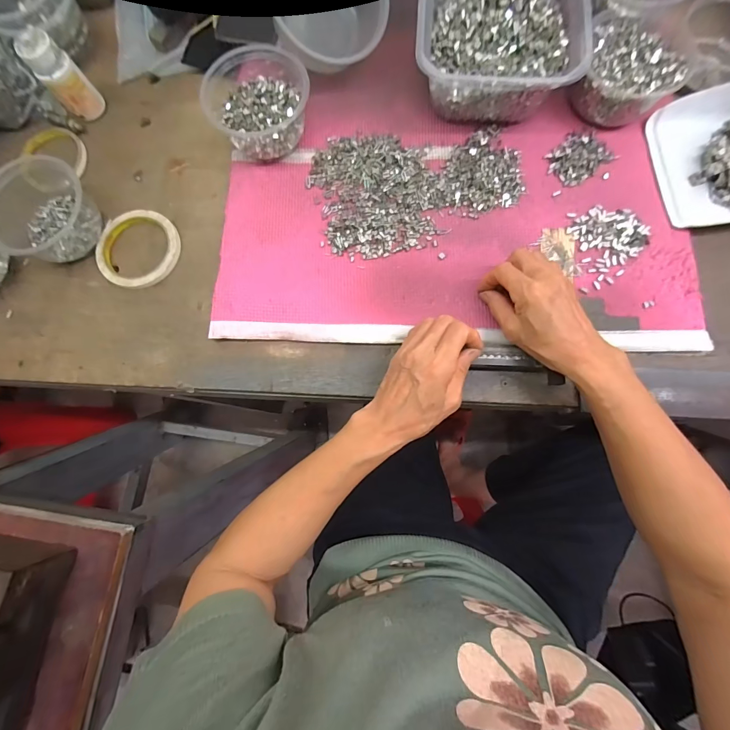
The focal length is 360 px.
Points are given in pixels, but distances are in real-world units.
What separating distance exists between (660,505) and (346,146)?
1.565 feet

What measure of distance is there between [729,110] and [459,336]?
1.422 ft

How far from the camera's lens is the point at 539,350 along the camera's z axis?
1.075 feet

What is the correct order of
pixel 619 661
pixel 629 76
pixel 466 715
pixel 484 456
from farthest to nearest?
1. pixel 484 456
2. pixel 619 661
3. pixel 629 76
4. pixel 466 715

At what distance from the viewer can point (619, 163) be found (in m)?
0.412

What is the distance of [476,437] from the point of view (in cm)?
106.0

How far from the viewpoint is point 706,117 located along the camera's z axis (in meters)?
0.415

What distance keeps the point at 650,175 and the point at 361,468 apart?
455mm

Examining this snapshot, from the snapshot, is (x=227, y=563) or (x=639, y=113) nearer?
(x=227, y=563)

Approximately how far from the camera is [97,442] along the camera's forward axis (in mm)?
733

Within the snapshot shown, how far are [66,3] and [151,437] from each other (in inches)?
31.28

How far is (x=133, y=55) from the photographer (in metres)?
0.490

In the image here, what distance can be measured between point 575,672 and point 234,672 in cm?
22.7

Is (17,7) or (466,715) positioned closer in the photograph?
(466,715)

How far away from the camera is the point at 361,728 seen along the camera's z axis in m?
0.194

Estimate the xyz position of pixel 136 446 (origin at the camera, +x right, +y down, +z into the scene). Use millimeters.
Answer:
(-545, 195, 866)

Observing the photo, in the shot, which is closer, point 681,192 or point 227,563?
point 227,563

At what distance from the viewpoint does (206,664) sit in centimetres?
23.0

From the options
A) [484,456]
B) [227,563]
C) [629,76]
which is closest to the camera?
[227,563]

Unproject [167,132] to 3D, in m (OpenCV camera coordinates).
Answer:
(-0.255, -0.301, 0.469)

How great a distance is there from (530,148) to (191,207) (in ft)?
1.350

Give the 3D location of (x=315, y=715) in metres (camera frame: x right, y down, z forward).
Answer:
(-0.027, 0.192, 0.199)

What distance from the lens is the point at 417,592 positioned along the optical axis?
323 mm
